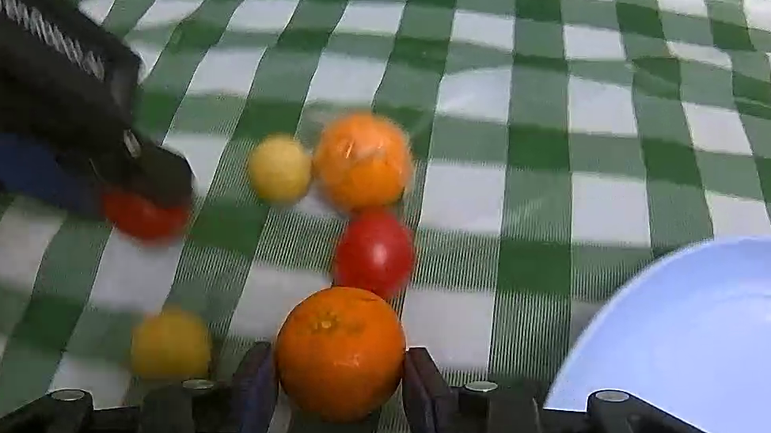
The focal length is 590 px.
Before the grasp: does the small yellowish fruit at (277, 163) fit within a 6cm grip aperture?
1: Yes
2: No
1
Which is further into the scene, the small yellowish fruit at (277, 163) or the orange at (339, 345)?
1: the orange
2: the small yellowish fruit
2
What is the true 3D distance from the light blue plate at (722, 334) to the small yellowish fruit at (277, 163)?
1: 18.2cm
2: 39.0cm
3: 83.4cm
1
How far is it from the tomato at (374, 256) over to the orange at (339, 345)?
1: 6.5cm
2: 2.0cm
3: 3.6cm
1
